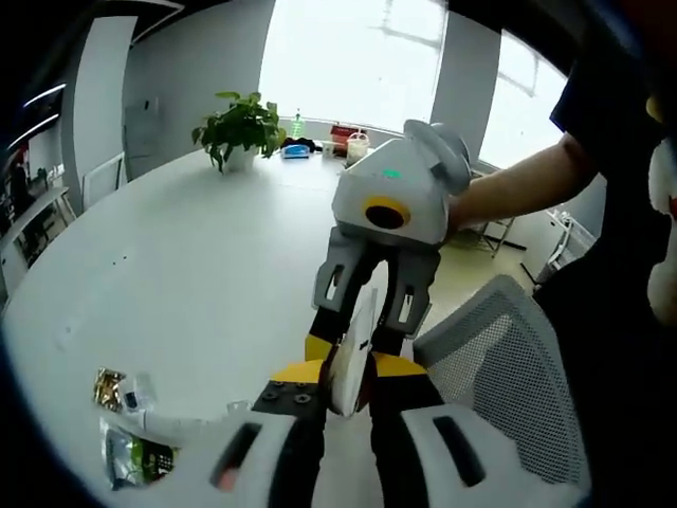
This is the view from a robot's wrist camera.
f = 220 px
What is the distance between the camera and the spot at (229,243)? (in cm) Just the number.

42.2

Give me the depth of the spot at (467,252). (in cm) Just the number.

208.1

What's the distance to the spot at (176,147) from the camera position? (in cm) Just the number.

199.4

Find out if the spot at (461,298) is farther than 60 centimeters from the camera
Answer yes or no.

yes

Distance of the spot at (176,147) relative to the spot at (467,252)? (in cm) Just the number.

364.8

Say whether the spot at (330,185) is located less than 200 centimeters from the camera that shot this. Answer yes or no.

yes

